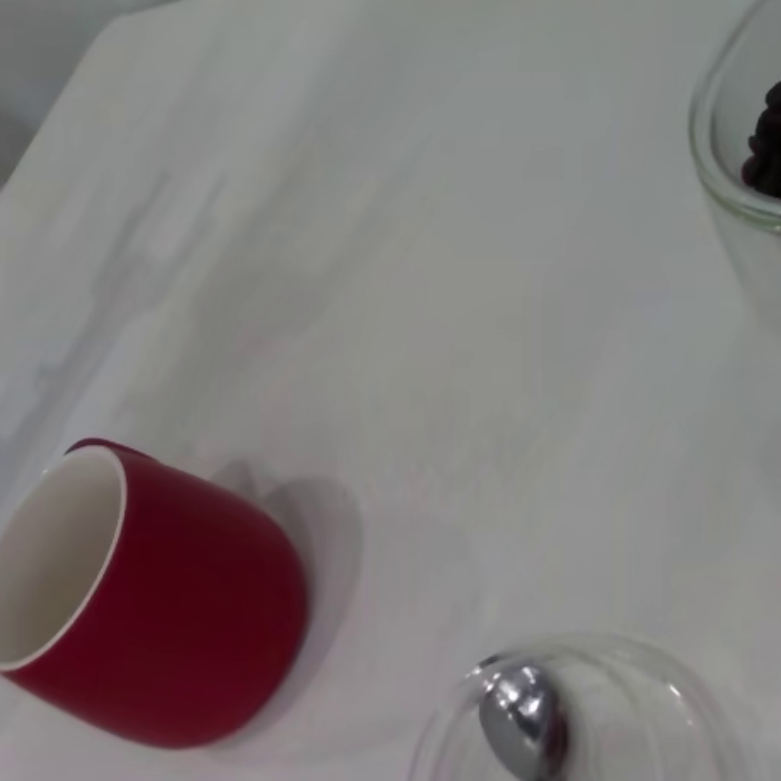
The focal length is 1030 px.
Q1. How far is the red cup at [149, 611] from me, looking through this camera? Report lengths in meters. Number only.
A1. 0.314

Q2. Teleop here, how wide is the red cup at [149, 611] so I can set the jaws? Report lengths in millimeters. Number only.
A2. 109

